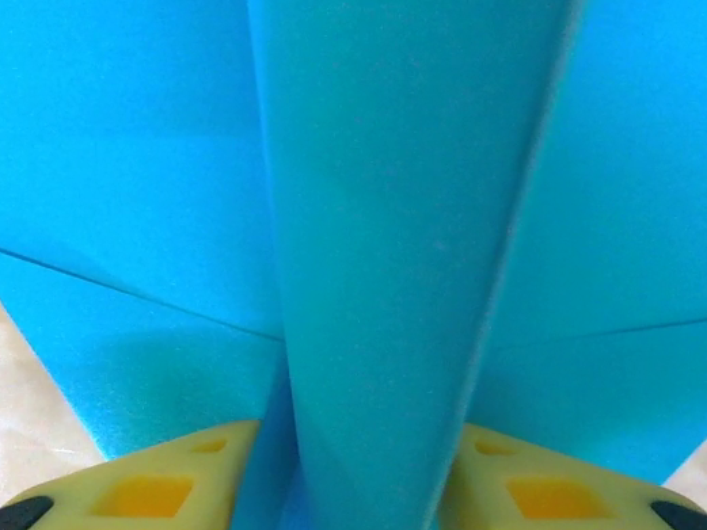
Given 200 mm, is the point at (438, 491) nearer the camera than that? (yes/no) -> Yes
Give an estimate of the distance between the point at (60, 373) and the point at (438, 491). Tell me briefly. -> It comes to 63 mm.
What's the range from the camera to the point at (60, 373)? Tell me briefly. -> About 87 mm.
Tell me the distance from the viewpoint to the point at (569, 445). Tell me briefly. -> Its depth is about 95 mm.
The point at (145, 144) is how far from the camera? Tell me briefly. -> Its depth is about 77 mm.
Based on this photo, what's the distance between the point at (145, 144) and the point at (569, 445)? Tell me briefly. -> That's roughly 87 mm.
